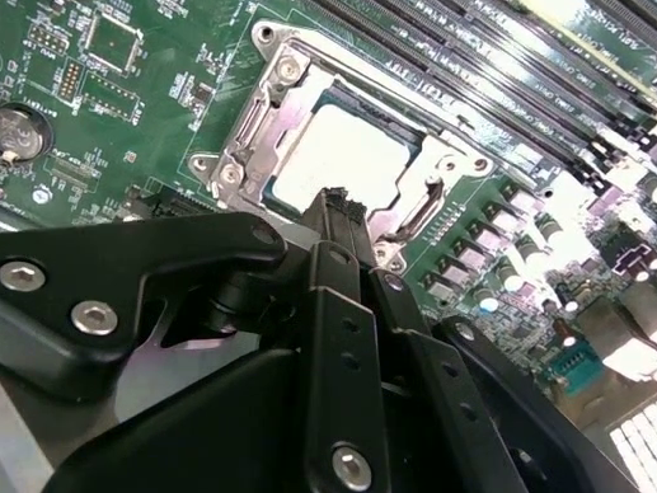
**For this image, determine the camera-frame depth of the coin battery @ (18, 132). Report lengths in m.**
0.182 meters.

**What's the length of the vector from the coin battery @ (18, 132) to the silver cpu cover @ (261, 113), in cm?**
9.3 centimeters.

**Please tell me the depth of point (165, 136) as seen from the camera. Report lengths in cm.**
19.1 centimeters.

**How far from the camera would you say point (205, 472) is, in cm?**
6.2 centimeters.

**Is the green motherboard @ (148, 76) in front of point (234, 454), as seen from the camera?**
Nope.

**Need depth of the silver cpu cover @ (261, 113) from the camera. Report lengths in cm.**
18.0 centimeters.

